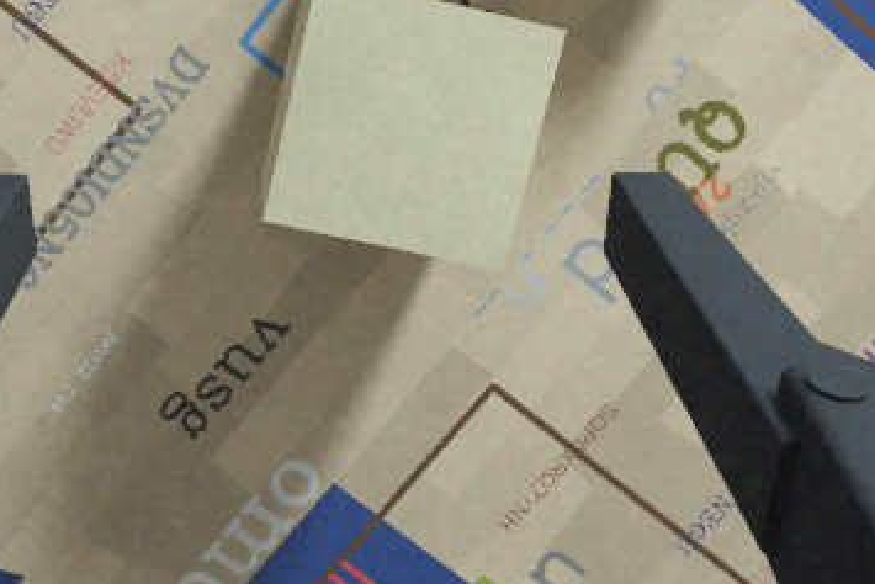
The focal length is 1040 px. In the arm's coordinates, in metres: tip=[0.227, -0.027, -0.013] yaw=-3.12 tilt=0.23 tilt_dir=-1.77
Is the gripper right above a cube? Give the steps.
Cube: pixel (407, 121)
Going straight down, the gripper lands at: (307, 161)
Gap right in the picture ≈ 0.016 m
Gap up in the picture ≈ 0.007 m
Picture right, in the arm's axes = (cos(yaw), sin(yaw)) = (cos(-3.12), sin(-3.12)) = (-1.000, -0.022)
Picture up, in the arm's axes = (-sin(yaw), cos(yaw)) = (0.022, -1.000)
Move = gap right × picture right + gap up × picture up = 0.016 × (-1.000, -0.022) + 0.007 × (0.022, -1.000) = (-0.016, -0.007) m
Goal = tip + move = (0.227, -0.027) + (-0.016, -0.007) = (0.211, -0.034) m
Length of the move = √((-0.016)² + (-0.007)²) = 0.017 m
Lined up (within 0.02 m)? 0.017 < 0.02, so yes
